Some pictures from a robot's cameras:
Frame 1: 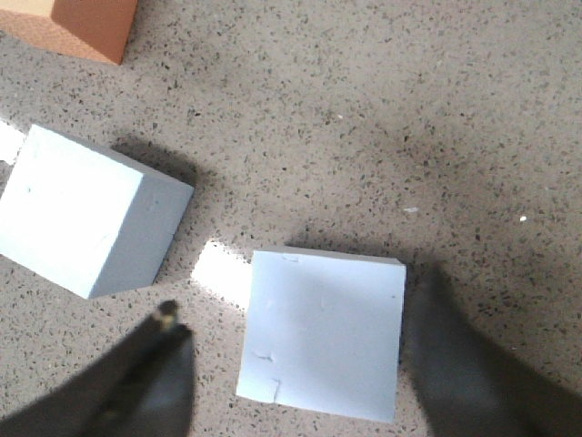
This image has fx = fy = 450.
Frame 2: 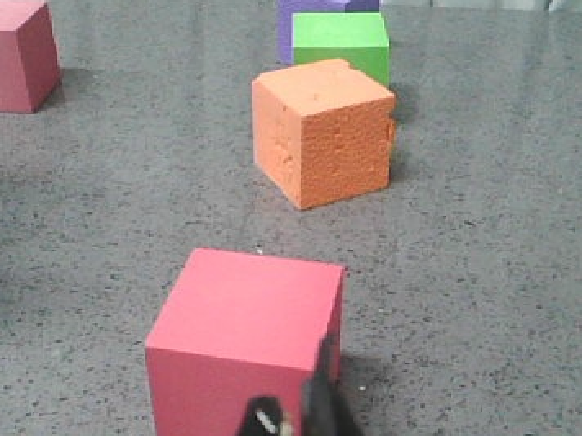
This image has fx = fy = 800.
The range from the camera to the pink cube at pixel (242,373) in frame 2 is 0.276 m.
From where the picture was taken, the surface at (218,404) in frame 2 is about 0.288 m away.
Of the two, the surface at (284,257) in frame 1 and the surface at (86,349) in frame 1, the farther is the surface at (86,349) in frame 1.
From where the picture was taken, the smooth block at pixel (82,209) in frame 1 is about 0.195 m away.
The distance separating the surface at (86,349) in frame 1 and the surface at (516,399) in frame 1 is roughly 0.241 m.
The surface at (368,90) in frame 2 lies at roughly 0.453 m from the camera.
